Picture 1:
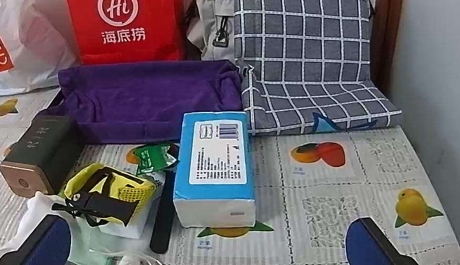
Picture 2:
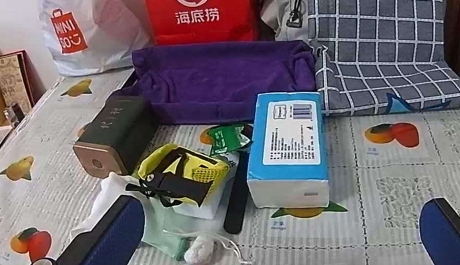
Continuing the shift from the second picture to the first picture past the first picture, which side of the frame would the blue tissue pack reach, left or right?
left
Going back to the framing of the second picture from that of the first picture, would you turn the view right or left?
left
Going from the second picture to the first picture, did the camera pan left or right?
right
